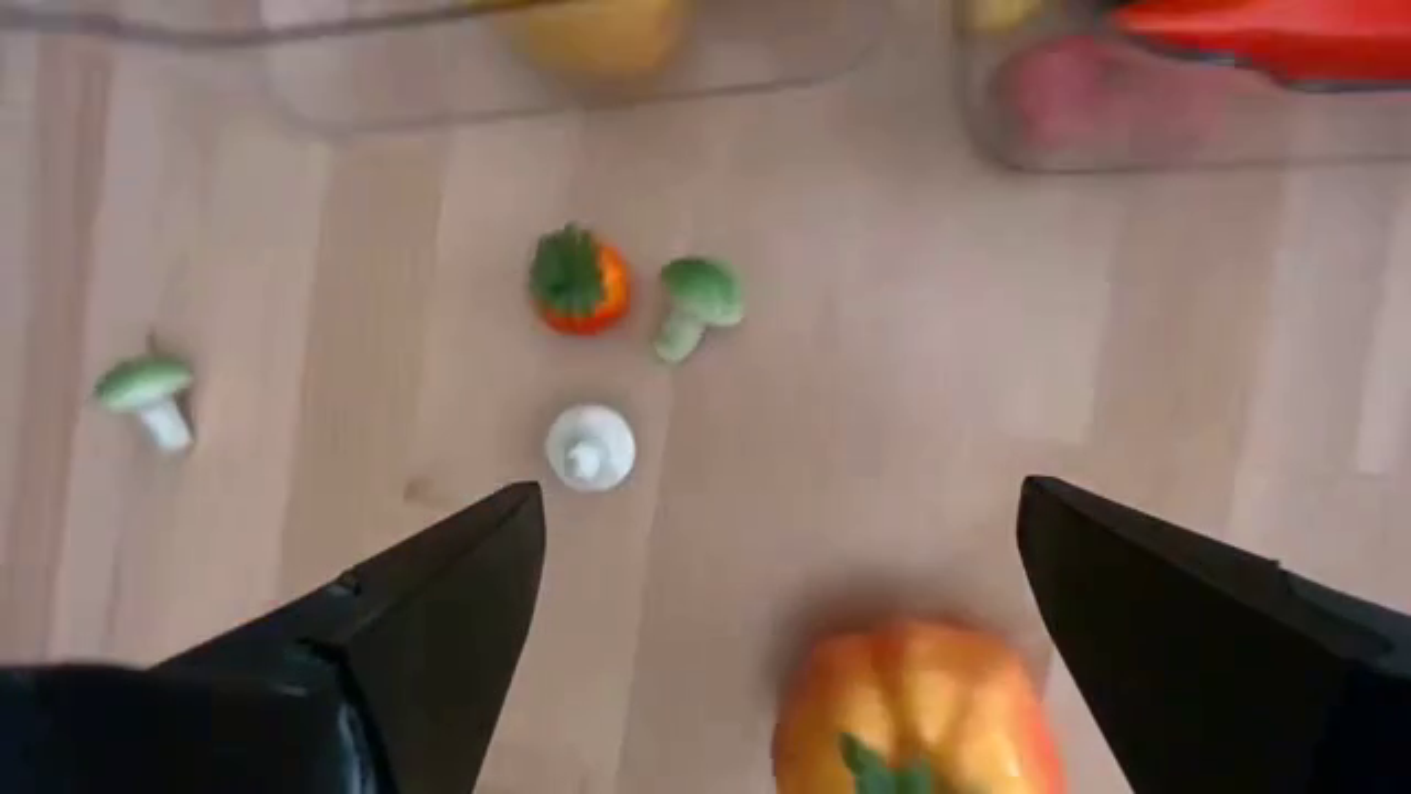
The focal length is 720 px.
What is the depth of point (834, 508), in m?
0.251
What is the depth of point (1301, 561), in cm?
23.6
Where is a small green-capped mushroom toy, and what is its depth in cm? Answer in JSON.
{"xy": [697, 279], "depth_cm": 23.0}
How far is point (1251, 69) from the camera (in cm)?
21.9
